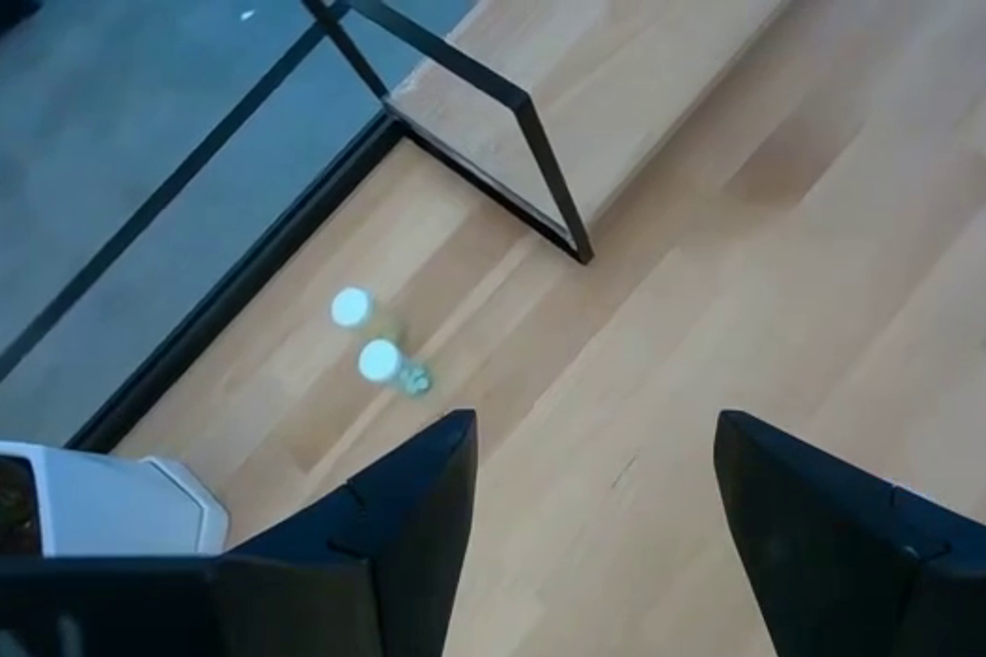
- To get to the plant pot at column 120, row 506 in this view, which way must the white cap at column 378, row 355 slide, left or right?
= left
- Using the white cap at column 378, row 355 as the origin, is the plant pot at column 120, row 506 up or down along the image's vertical axis?
= down
